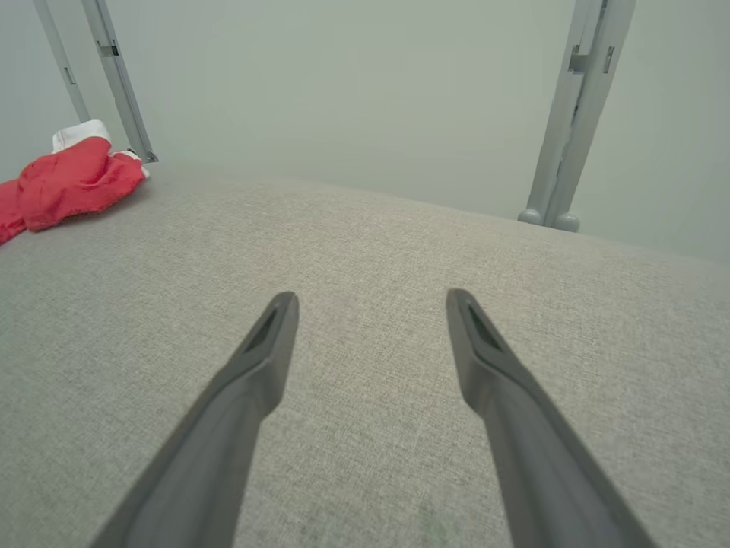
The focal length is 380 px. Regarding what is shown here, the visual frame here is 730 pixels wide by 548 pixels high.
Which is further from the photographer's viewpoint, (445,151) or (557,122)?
(445,151)

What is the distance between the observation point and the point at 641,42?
0.502 m

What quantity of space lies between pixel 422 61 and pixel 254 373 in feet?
2.205

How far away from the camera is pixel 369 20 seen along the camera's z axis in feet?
2.034

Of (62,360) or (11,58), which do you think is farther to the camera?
(11,58)

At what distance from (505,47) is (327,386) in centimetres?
59.1

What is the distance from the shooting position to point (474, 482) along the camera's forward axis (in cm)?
16.5

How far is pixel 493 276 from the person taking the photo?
0.285 meters

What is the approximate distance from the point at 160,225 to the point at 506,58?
1.801 ft

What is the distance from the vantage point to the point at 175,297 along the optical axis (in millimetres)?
273

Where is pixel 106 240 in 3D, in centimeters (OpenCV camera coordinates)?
(-24.4, -3.1, 34.6)

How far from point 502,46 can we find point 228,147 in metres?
0.636

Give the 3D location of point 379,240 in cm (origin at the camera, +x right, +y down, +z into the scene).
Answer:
(1.3, -3.0, 33.4)

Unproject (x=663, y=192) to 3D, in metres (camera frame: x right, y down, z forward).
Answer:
(0.472, -0.129, 0.586)

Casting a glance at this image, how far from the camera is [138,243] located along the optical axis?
0.338 m

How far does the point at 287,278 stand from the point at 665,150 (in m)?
0.610

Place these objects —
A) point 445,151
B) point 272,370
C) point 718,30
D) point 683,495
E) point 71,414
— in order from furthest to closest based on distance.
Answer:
point 445,151, point 718,30, point 71,414, point 683,495, point 272,370

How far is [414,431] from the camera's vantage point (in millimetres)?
184

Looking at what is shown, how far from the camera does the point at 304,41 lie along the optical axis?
684mm

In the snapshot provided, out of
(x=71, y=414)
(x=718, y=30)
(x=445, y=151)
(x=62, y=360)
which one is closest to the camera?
(x=71, y=414)

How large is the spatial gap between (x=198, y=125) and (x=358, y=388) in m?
0.910

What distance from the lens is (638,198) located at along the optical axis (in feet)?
1.992

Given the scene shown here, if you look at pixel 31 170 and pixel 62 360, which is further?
pixel 31 170
